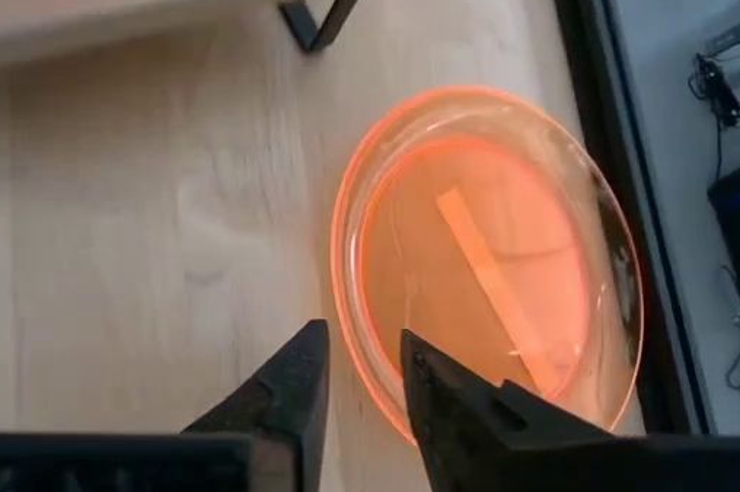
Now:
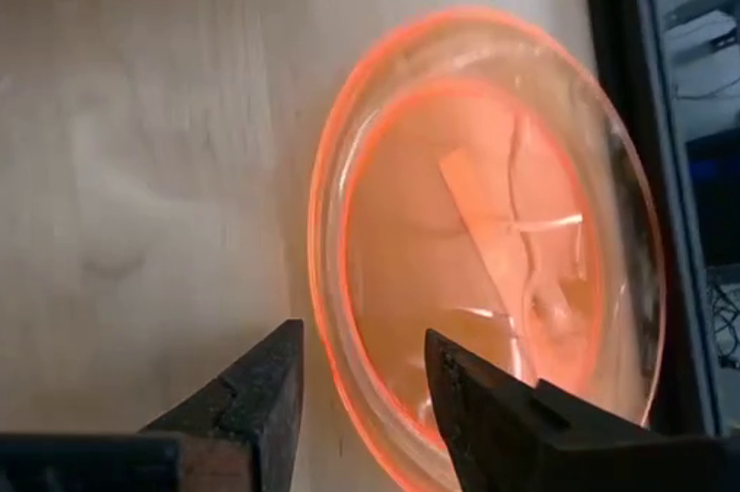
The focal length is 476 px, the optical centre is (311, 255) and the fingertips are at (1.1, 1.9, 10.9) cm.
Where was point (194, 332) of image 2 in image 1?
[254, 326]
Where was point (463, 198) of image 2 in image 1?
[453, 227]
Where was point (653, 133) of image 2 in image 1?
[627, 170]
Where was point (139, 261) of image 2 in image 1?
[220, 274]
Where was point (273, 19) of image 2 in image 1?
[307, 104]
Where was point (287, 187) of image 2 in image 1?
[317, 222]
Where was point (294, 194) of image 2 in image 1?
[323, 227]
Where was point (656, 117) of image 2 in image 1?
[628, 158]
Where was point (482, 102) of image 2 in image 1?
[473, 153]
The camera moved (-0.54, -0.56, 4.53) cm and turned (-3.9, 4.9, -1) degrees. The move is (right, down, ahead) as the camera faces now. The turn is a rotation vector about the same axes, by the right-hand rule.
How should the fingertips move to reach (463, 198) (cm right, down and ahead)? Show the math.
Match in image 1: (453, 227)
Lens distortion: small
With the camera's turn undone = (453, 227) rotated by (3.9, -4.9, 1) degrees = (411, 197)
Disparity in x = 411 - 463 = -52 px
Pixels from centre = 411 - 311 = 100 px
Depth = (focal length * move right - pixels from centre * move ahead) / disparity = (476 * (-0.54) - 100 * 4.53) / (-52) = (-257.04 - 453) / (-52) = -710.04 / (-52) = 13.7 cm
Right of the camera = (x - centre x) * depth / focal length = (463 - 311) * 13.7 / 476 = 4.4 cm
Down from the camera = (y - centre y) * depth / focal length = (198 - 255) * 13.7 / 476 = -1.6 cm
Offset = (right, down, depth) - fingertips = (4.4, -1.6, 13.7) - (1.1, 1.9, 10.9) = (3.3, -3.5, 2.8) cm
If I closed now, would that point be between the fingertips? no
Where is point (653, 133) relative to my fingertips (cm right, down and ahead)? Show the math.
Match in image 1: (627, 170)
Lens distortion: small
With the camera's turn undone = (627, 170) rotated by (3.9, -4.9, 1) degrees = (577, 146)
Disparity in x = 577 - 653 = -76 px
Pixels from centre = 577 - 311 = 266 px
Depth = (focal length * move right - pixels from centre * move ahead) / disparity = (476 * (-0.54) - 266 * 4.53) / (-76) = (-257.04 - 1204.98) / (-76) = -1462.02 / (-76) = 19.2 cm
Right of the camera ≈ 14.0 cm
Down from the camera ≈ -5.0 cm
Offset = (right, down, depth) - fingertips = (14.0, -5.0, 19.2) - (1.1, 1.9, 10.9) = (12.9, -6.9, 8.3) cm
If I closed now, would that point be between the fingertips? no
